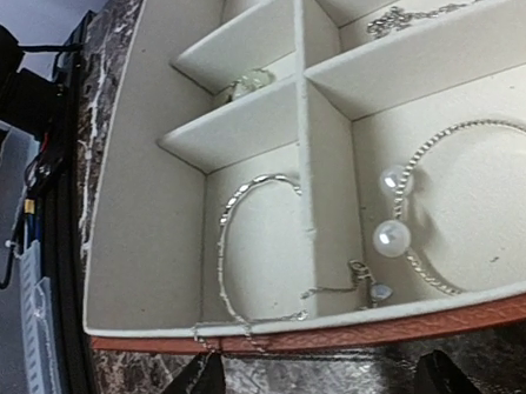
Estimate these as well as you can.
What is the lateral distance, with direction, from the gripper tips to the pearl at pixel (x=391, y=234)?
2.3 centimeters right
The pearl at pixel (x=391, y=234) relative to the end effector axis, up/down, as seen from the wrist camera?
1.3 centimeters up
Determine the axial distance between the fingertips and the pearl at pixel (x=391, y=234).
about 4.4 centimeters
